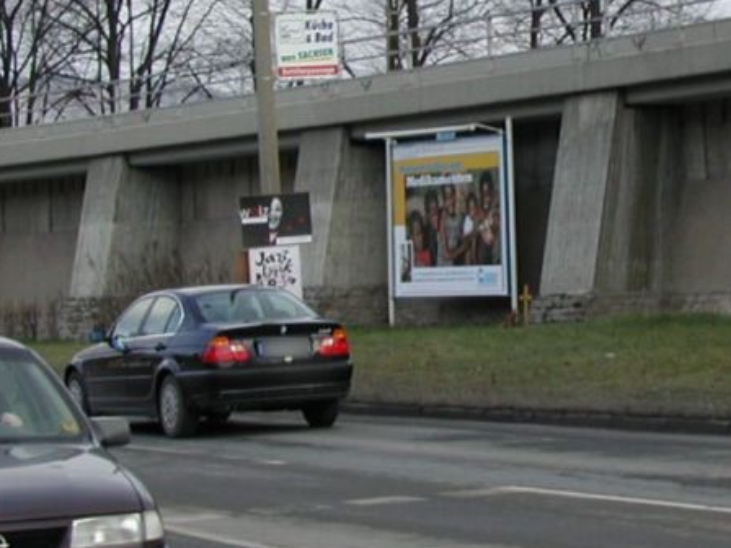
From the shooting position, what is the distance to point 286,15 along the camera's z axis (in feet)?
86.6

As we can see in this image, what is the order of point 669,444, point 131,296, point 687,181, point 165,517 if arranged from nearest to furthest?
1. point 165,517
2. point 669,444
3. point 687,181
4. point 131,296

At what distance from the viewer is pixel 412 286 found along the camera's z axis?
117 feet

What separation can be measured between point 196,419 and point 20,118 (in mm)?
35646

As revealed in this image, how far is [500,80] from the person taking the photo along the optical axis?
3385 centimetres

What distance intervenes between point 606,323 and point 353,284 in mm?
8168

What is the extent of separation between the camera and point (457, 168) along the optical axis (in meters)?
34.8

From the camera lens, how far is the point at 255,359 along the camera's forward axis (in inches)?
788

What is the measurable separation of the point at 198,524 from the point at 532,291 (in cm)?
2308

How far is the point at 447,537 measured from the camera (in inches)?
462

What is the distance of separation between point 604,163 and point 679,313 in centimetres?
292

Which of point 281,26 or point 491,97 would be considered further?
point 491,97

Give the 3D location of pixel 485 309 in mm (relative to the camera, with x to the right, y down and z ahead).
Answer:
(2301, 672, 35922)

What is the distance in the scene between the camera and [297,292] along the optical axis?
25.9 metres

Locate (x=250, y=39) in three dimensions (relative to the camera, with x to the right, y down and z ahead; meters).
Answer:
(-3.89, -7.92, 62.64)

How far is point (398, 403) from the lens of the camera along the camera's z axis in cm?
2303

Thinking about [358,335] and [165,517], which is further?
[358,335]

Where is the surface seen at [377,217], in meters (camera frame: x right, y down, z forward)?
(0.25, -1.15, 38.00)

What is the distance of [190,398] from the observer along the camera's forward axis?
2015cm

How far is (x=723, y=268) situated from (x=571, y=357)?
280 inches

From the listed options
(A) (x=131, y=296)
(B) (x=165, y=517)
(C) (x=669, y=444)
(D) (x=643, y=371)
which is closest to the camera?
(B) (x=165, y=517)

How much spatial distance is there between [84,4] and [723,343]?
45.4m
